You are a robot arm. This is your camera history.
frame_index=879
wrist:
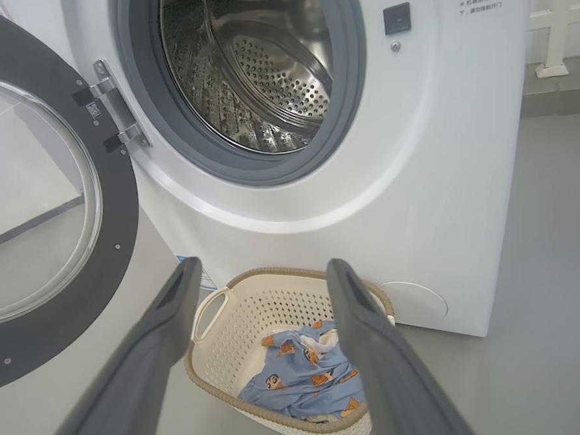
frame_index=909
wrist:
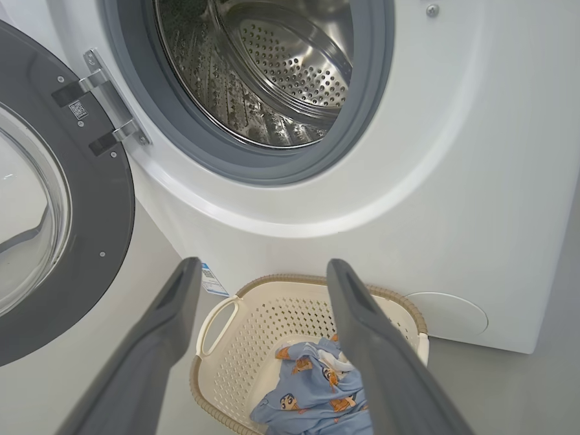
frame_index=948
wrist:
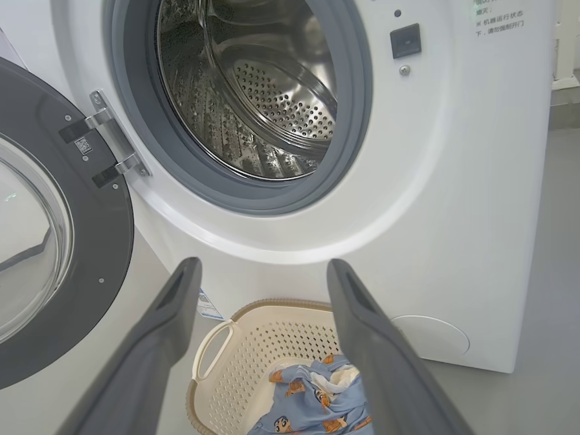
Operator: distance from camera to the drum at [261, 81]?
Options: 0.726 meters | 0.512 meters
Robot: 0.726 meters
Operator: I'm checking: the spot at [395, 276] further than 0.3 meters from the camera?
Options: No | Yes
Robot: Yes
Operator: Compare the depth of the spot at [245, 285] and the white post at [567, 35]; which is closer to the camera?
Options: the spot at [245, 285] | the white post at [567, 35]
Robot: the spot at [245, 285]
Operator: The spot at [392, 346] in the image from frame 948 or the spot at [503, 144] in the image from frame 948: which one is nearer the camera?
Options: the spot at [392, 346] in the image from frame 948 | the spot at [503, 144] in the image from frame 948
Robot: the spot at [392, 346] in the image from frame 948
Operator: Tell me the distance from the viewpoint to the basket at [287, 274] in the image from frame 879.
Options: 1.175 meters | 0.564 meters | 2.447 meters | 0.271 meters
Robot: 0.564 meters
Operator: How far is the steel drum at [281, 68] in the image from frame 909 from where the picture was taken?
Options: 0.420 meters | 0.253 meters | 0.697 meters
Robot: 0.697 meters
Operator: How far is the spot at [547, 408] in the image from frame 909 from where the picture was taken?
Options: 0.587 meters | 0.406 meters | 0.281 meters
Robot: 0.406 meters
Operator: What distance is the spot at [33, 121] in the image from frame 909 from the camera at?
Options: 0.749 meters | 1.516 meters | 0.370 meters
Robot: 0.370 meters
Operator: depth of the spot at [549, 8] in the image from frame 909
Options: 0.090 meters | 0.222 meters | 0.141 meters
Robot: 0.222 meters
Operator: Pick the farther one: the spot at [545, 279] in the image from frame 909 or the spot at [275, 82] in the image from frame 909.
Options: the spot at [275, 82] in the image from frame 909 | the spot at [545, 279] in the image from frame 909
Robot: the spot at [275, 82] in the image from frame 909
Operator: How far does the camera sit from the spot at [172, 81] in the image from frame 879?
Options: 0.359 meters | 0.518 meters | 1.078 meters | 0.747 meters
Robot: 0.518 meters
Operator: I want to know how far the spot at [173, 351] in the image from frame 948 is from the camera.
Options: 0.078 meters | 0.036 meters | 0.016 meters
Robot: 0.078 meters
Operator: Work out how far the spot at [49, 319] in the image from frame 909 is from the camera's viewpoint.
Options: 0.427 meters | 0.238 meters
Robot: 0.427 meters
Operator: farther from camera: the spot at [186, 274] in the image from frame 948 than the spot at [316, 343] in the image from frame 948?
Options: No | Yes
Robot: No
